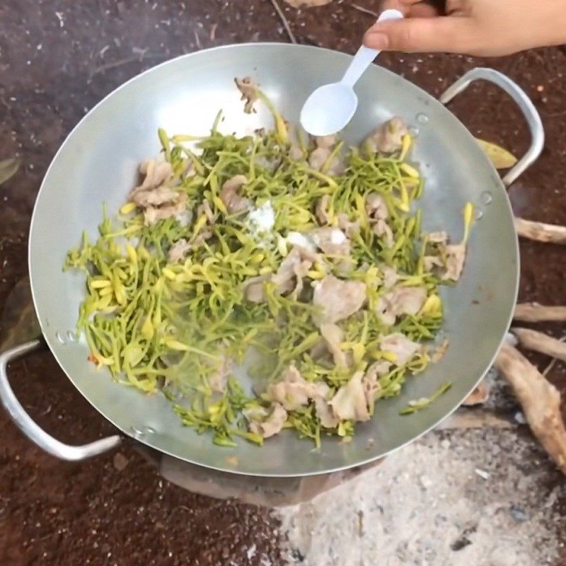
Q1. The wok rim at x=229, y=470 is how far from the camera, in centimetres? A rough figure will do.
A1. about 77 centimetres

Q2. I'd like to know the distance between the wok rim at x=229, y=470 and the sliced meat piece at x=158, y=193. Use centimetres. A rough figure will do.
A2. about 22 centimetres

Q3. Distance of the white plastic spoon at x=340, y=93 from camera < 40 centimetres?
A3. nope

